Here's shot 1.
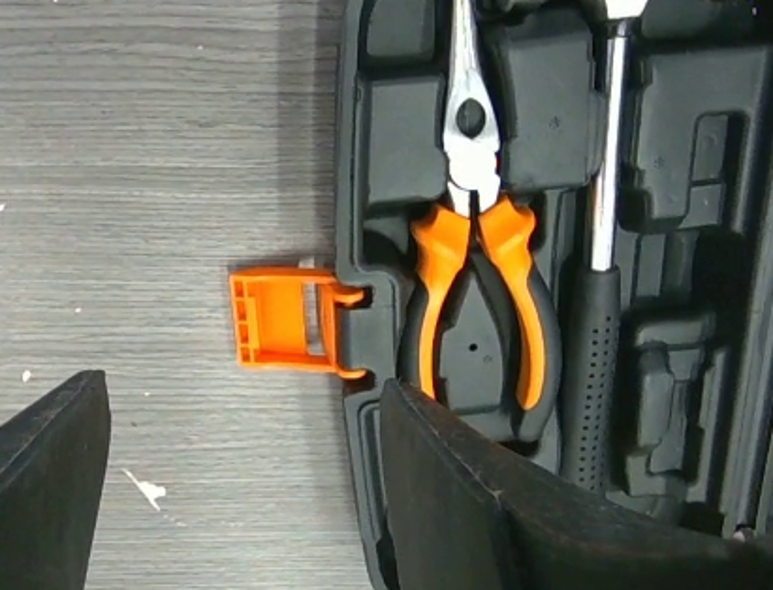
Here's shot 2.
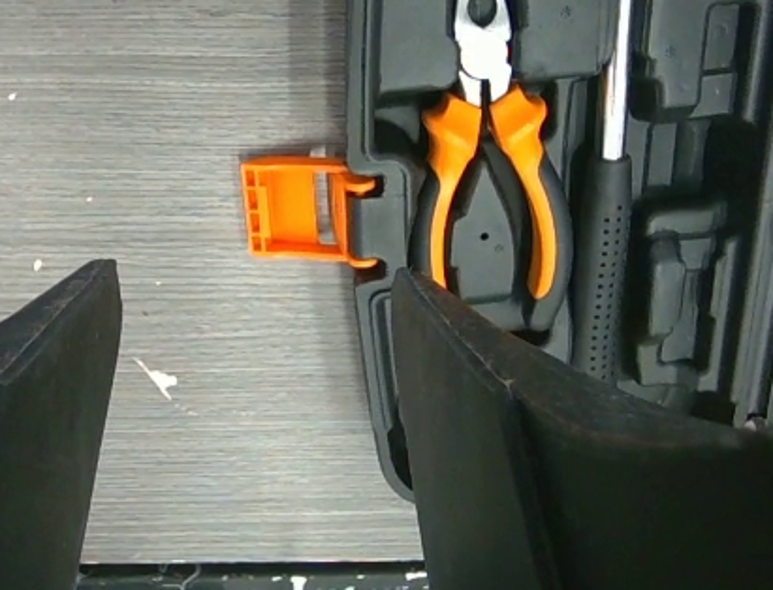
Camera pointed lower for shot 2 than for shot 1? yes
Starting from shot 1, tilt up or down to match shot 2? down
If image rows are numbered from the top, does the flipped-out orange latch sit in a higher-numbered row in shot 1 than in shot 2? yes
